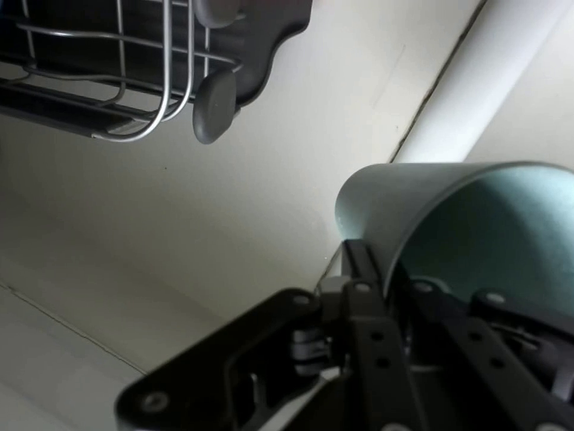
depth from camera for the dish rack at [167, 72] The camera is 0.267 metres from the dish rack at [167, 72].
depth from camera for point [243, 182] The camera is 0.401 metres from point [243, 182].
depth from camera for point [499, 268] The camera is 0.192 metres from point [499, 268].
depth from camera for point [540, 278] The camera is 0.176 metres from point [540, 278].
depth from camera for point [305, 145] The camera is 0.365 metres from point [305, 145].
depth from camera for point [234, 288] The camera is 0.463 metres from point [234, 288].
